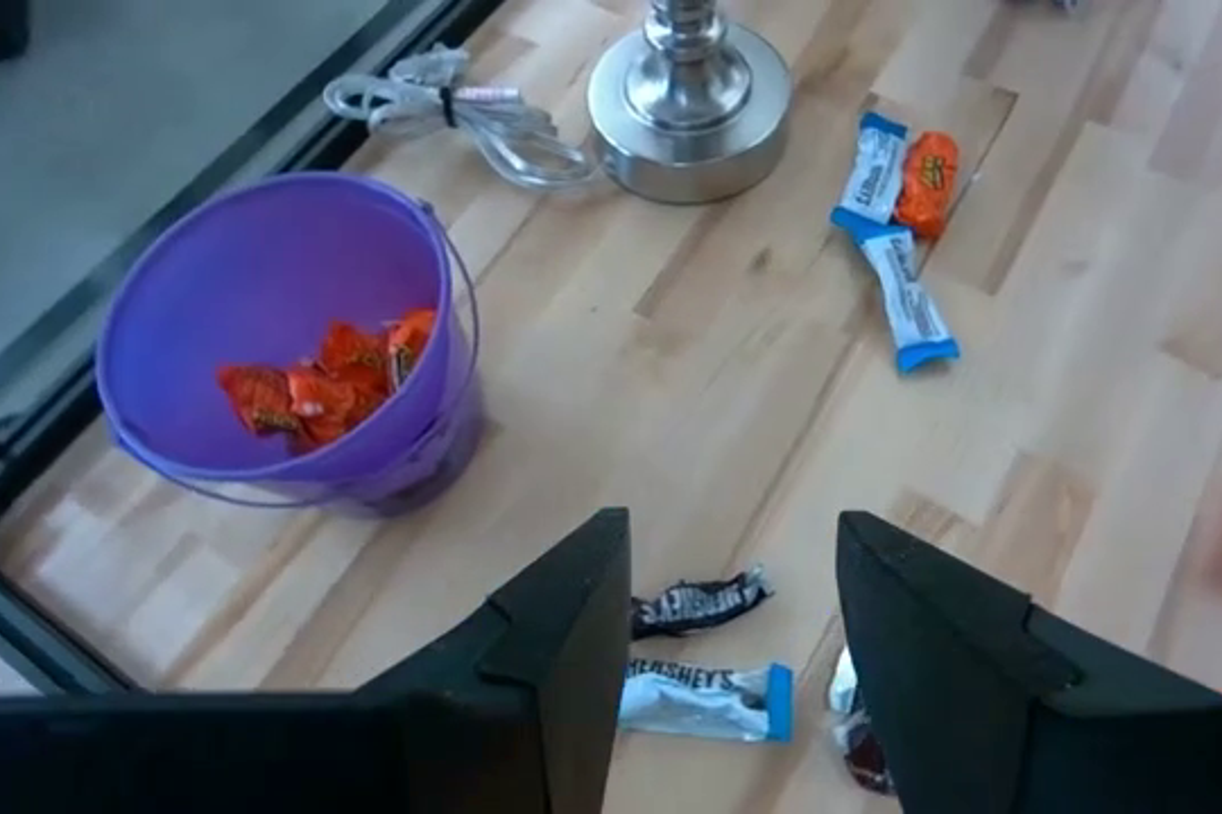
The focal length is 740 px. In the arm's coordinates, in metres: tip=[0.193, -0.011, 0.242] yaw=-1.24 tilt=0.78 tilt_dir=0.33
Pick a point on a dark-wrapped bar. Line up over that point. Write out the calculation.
Dark-wrapped bar: at (702, 604)
Spot straight below the gripper: (699, 677)
Error right in the image ≈ 0.003 m
Error up in the image ≈ 0.032 m
Image right, in the arm's axes = (cos(yaw), sin(yaw)) = (cos(-1.24), sin(-1.24)) = (0.325, -0.946)
Image up, in the arm's axes = (-sin(yaw), cos(yaw)) = (0.946, 0.325)
Move = error right * image right + error up * image up = 0.003 * (0.325, -0.946) + 0.032 * (0.946, 0.325) = (0.031, 0.008) m
Goal = tip + move = (0.193, -0.011) + (0.031, 0.008) = (0.224, -0.003) m
Length of the move = sqrt(0.031^2 + 0.008^2) = 0.032 m
Lined up already (within 0.02 m)? 0.032 >= 0.02, so no
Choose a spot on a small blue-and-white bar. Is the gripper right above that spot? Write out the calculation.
Small blue-and-white bar: at (707, 699)
Spot straight below the gripper: (699, 677)
Error right in the image ≈ 0.004 m
Error up in the image ≈ -0.010 m
Image right, in the arm's axes = (cos(yaw), sin(yaw)) = (cos(-1.24), sin(-1.24)) = (0.325, -0.946)
Image up, in the arm's axes = (-sin(yaw), cos(yaw)) = (0.946, 0.325)
Move = error right * image right + error up * image up = 0.004 * (0.325, -0.946) + (-0.010) * (0.946, 0.325) = (-0.008, -0.007) m
Goal = tip + move = (0.193, -0.011) + (-0.008, -0.007) = (0.185, -0.018) m
Length of the move = sqrt((-0.008)^2 + (-0.007)^2) = 0.011 m
Lined up (within 0.02 m)? 0.011 < 0.02, so yes
